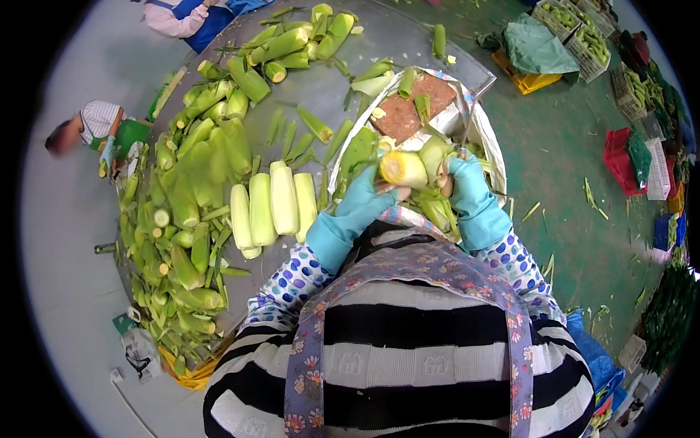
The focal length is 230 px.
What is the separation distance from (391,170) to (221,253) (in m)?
0.689

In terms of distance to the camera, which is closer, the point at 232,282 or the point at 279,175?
the point at 279,175

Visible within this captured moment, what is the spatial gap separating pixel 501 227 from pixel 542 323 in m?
0.167

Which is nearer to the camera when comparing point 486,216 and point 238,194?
point 486,216

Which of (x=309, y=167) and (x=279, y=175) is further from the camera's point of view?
(x=309, y=167)

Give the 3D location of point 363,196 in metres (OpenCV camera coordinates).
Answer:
(0.001, -0.037, 0.373)

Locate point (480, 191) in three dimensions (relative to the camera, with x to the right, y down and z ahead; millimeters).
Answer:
(183, -42, 314)

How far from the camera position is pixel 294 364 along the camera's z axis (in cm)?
15.0

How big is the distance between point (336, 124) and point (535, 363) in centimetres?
66.0

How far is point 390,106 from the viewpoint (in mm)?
530

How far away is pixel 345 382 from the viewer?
135 millimetres

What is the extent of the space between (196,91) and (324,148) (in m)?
0.586

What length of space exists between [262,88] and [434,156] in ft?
2.033

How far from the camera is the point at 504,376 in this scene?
0.121 metres

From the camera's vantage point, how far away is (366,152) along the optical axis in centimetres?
52.9

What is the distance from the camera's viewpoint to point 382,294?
0.187m

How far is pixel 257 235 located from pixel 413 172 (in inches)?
15.64

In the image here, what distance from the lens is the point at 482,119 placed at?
0.513 meters

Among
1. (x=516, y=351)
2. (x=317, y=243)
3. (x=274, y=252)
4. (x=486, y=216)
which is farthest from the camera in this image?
(x=274, y=252)

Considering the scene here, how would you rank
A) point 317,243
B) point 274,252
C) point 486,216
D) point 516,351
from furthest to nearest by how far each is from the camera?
point 274,252, point 317,243, point 486,216, point 516,351

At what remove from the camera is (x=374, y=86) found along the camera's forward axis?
539 mm

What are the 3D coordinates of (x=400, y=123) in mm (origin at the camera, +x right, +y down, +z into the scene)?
(95, -242, 529)

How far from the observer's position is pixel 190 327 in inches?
28.56
